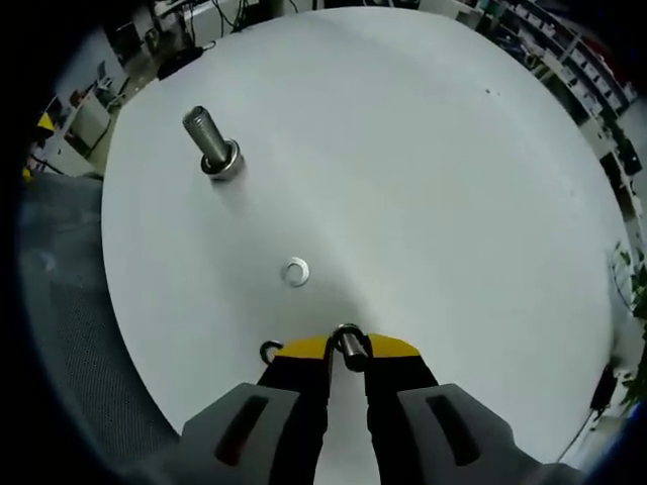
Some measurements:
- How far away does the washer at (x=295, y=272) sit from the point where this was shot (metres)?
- The depth is 0.142 metres.
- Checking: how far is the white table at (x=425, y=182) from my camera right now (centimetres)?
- 16.6 centimetres from the camera.
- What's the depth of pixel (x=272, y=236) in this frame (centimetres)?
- 14.8 centimetres or so.
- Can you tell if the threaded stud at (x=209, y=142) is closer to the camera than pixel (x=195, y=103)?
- Yes
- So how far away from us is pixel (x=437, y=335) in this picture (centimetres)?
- 13.5 centimetres from the camera.
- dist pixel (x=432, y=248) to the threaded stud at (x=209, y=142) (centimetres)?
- Close to 18.2 centimetres.
